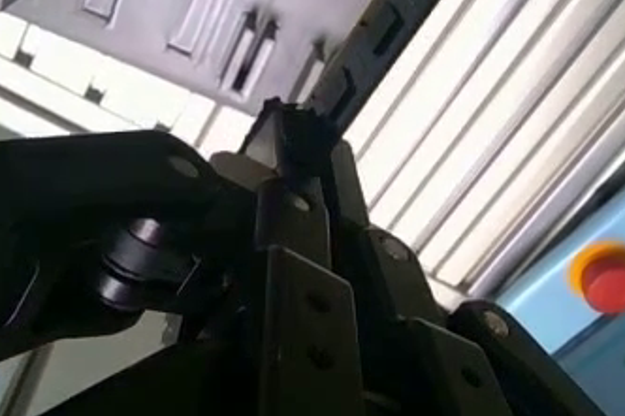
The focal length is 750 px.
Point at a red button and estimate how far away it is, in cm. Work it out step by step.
Position in the image: (612, 287)
Endpoints: (602, 256), (621, 311)
Size in pixels = √((621 - 602)² + (311 - 256)²) = 58 px
Physical size ≈ 3.0 cm
Distance = focal length · physical size / size in pixels = 750 · 3.0 / 58 = 38.8 cm
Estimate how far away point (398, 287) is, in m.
0.11
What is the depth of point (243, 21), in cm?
35.6
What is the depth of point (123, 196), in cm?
9.8
